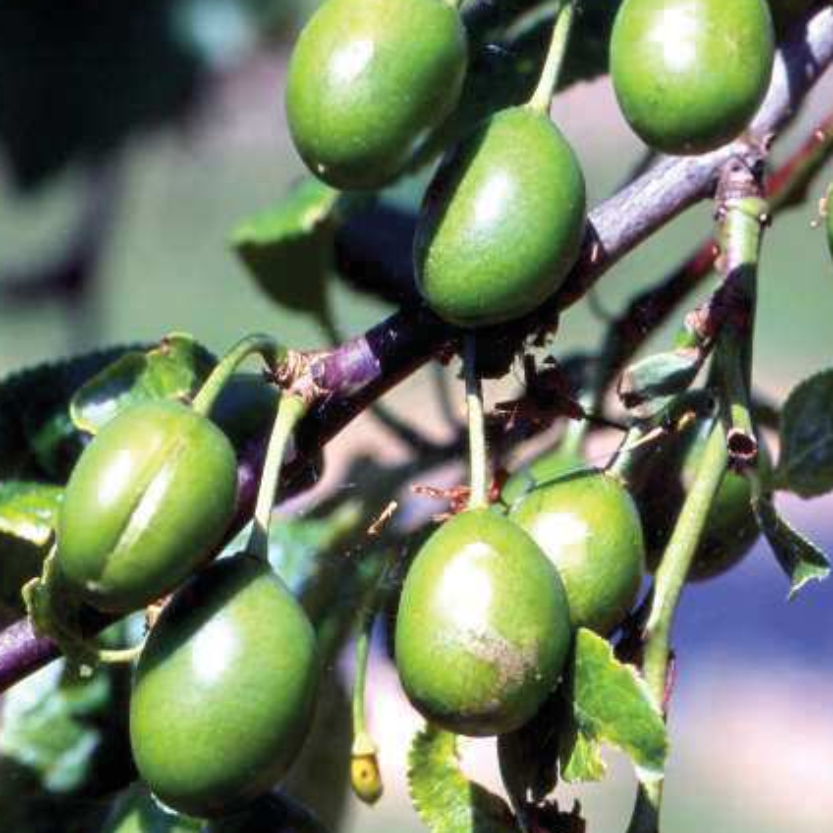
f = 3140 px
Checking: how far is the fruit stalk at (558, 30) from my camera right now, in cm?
~34.3 cm

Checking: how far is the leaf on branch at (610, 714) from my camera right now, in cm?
~32.1 cm

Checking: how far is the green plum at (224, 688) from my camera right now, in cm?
~31.3 cm

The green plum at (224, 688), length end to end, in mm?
~26 mm

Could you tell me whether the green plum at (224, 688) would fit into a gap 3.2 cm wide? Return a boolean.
true

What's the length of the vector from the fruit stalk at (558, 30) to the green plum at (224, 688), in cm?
~8.2 cm

